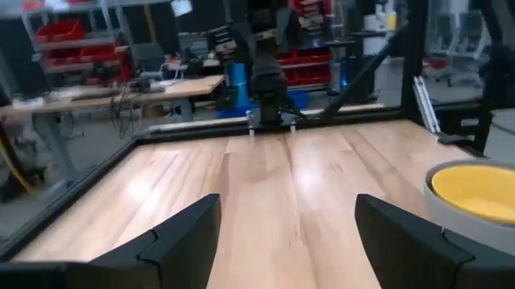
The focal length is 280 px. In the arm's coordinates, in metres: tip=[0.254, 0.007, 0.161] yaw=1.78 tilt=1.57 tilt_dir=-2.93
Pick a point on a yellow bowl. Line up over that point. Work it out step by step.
Yellow bowl: at (495, 192)
Spot straight below the gripper: below the image
Error right in the image: about 0.273 m
Error up in the image: about 0.227 m
Image right, in the arm's axes = (cos(yaw), sin(yaw)) = (cos(1.78), sin(1.78)) = (-0.208, 0.978)
Image up, in the arm's axes = (-sin(yaw), cos(yaw)) = (-0.978, -0.208)
Move = error right * image right + error up * image up = 0.273 * (-0.208, 0.978) + 0.227 * (-0.978, -0.208) = (-0.279, 0.220) m
New position = tip + move = (0.254, 0.007) + (-0.279, 0.220) = (-0.025, 0.227) m
Length of the move = sqrt((-0.279)^2 + 0.220^2) = 0.355 m
Lined up before moving (within 0.02 m)? 0.355 >= 0.02, so no
